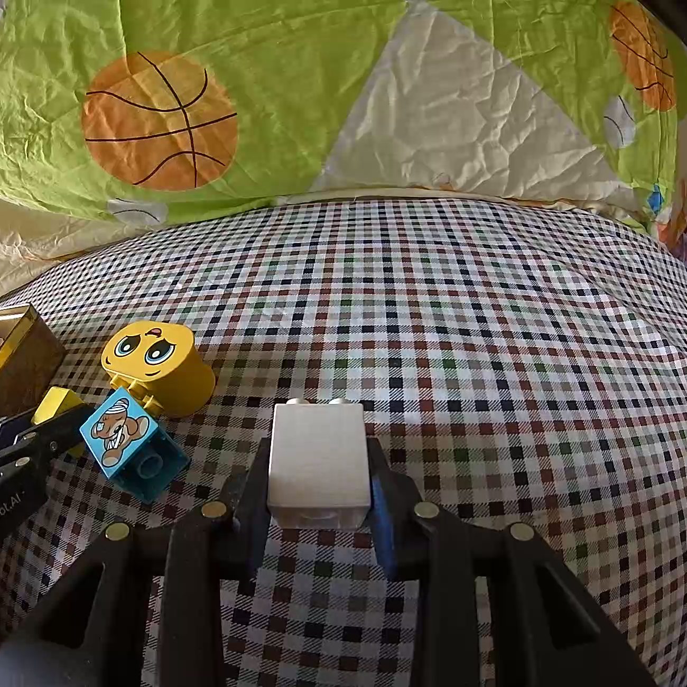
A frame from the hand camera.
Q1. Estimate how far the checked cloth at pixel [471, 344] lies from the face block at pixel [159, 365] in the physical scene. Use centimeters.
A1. 15.8cm

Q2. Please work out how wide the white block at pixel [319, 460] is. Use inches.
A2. 1.2in

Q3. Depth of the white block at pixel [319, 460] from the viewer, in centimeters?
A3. 9.8cm

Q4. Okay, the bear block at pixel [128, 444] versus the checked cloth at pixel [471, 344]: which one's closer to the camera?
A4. the bear block

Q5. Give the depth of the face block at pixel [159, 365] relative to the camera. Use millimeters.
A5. 137mm

